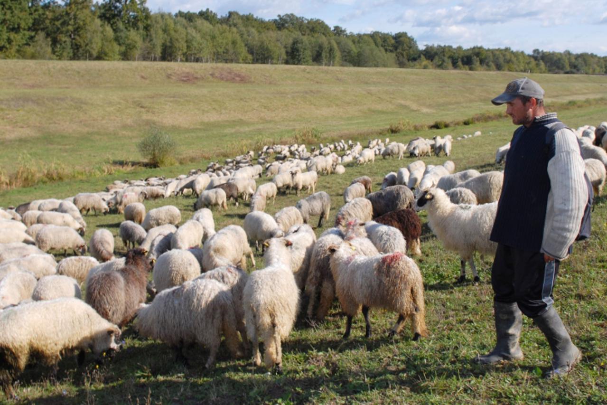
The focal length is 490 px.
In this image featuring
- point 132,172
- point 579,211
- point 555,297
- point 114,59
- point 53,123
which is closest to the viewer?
point 579,211

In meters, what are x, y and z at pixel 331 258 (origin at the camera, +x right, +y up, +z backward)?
(0.39, -0.79, -6.95)

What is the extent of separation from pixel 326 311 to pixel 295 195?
12.3m

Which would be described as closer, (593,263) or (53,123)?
(593,263)

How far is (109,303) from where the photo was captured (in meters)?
7.08

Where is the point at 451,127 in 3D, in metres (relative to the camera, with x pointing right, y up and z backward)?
(12.89, 6.48, -42.69)

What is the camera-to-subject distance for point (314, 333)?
21.1 feet

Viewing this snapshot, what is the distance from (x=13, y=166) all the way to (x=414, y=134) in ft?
92.7

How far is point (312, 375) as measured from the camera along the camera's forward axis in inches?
199

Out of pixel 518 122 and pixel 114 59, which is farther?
pixel 114 59

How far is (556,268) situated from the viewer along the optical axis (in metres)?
4.19

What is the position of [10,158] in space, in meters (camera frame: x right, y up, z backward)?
(-18.65, 2.78, -31.19)

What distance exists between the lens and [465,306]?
6.54 meters

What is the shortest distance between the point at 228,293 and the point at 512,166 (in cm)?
371

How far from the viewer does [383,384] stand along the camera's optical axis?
4625 millimetres

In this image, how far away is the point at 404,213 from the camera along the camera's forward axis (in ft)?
32.3

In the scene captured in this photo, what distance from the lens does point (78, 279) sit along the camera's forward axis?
32.0 feet

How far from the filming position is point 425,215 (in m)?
13.1

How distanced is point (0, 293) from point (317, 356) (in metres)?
5.06

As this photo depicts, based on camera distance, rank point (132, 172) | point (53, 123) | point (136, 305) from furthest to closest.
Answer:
point (53, 123), point (132, 172), point (136, 305)

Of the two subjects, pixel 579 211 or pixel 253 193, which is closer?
pixel 579 211

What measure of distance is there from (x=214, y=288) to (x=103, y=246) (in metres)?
6.71

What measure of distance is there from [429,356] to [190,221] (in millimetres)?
7852
